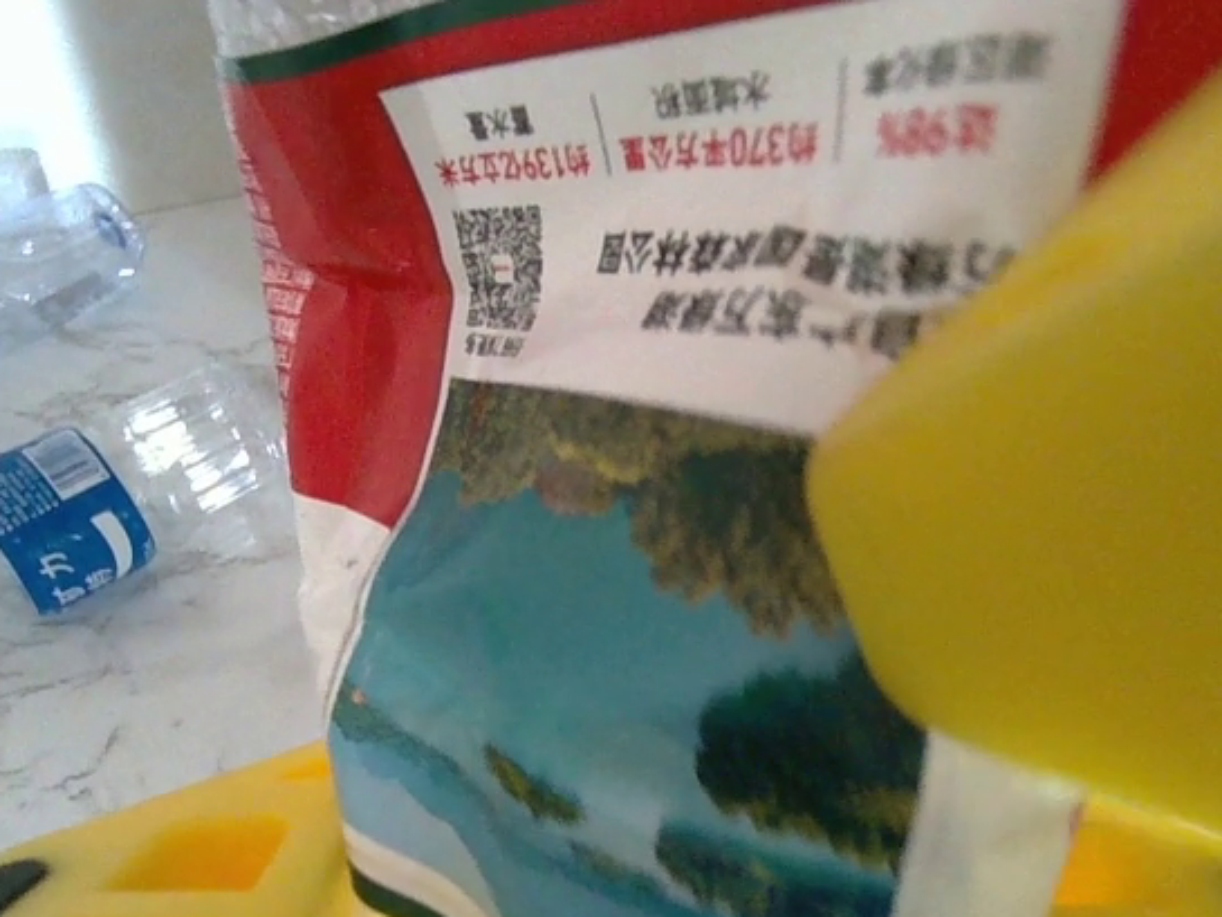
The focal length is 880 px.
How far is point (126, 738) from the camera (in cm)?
33.7
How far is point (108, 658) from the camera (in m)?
0.35
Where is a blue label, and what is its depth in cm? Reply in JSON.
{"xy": [50, 501], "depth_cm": 32.3}
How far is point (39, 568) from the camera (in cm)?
32.1
